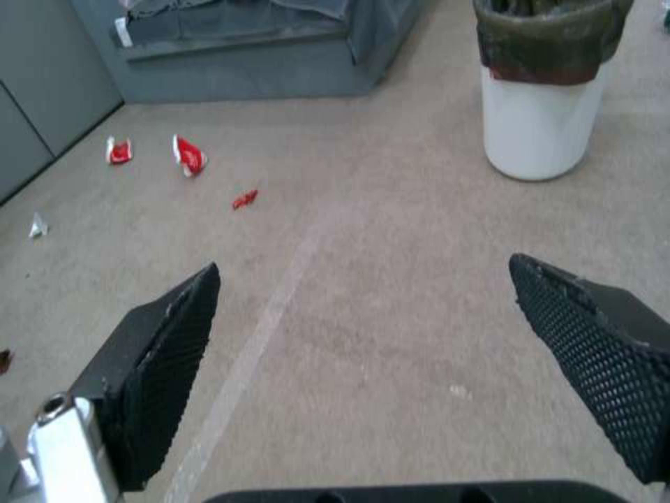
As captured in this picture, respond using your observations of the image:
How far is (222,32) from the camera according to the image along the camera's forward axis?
47.69 inches

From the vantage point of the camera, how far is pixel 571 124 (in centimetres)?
62.3

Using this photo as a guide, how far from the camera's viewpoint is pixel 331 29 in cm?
100.7

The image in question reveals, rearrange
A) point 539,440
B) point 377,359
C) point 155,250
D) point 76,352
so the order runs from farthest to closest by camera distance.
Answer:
point 155,250 > point 76,352 > point 377,359 > point 539,440

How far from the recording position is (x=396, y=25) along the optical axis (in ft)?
3.429

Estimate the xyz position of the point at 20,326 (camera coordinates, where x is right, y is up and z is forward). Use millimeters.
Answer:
(-817, -139, 887)

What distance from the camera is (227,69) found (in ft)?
4.449

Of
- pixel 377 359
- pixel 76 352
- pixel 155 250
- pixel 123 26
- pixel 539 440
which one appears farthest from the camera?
pixel 123 26

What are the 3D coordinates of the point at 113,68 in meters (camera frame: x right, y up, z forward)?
(-1.098, 0.704, 1.695)

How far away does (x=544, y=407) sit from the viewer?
0.445 metres

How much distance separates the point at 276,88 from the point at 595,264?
3.625 feet

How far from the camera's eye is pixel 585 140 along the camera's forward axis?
65.2cm

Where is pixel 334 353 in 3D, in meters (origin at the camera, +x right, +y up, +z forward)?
(0.004, -0.124, 0.582)

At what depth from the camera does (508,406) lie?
0.458 m

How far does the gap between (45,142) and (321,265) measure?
155.6 cm

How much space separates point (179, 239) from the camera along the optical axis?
3.023 ft

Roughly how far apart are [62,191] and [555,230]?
1644 millimetres

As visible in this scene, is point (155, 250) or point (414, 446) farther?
point (155, 250)

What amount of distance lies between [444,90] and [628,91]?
43.1 centimetres

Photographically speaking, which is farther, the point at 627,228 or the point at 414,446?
the point at 627,228

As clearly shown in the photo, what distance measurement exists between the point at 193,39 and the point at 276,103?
0.379 meters

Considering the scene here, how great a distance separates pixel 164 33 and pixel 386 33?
92.8 cm

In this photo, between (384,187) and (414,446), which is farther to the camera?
(384,187)
